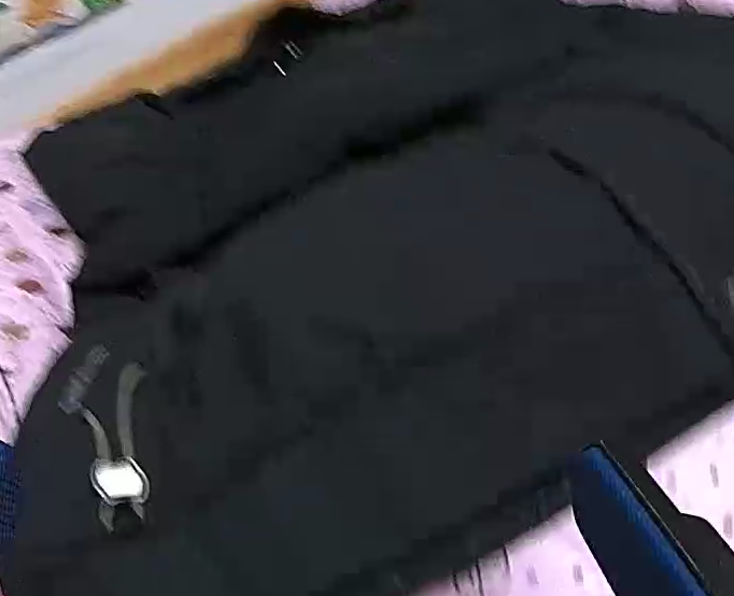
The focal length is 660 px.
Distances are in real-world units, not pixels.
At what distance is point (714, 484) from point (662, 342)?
4.4 cm

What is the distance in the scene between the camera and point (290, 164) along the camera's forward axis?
0.404m

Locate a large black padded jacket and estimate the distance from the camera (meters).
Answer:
(448, 281), 0.188 meters

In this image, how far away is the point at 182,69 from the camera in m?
0.864

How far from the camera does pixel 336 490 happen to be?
15.3 centimetres

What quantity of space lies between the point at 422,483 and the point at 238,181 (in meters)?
0.301

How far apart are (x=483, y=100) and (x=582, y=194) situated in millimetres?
218

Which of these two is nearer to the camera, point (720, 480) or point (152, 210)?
point (720, 480)

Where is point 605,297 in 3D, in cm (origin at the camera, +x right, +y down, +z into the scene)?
(6.7, 0.0, 18.0)

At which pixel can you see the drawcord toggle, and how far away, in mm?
[114,481], 161 mm

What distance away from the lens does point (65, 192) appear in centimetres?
46.8

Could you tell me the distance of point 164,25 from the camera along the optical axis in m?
0.886

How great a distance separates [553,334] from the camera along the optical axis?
0.174 metres

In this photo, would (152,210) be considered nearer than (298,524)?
No

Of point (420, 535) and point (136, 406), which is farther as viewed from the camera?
point (136, 406)

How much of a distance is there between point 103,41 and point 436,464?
886 millimetres

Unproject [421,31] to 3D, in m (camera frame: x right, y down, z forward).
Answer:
(0.043, -0.195, 0.465)

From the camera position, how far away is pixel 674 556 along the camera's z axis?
3.15 inches

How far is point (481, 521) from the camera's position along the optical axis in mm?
151
